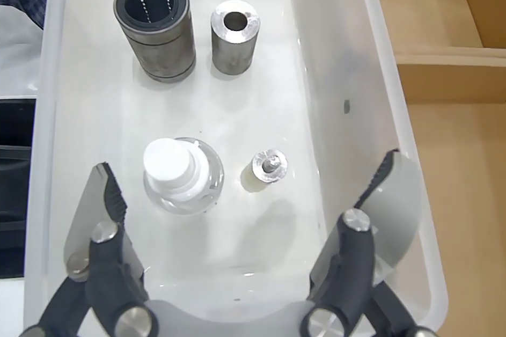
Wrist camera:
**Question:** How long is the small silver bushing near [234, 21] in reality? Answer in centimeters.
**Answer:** About 5.9 centimeters

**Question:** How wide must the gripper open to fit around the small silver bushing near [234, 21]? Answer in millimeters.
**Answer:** About 34 millimeters

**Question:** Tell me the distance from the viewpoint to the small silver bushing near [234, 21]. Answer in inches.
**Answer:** About 7.8 inches

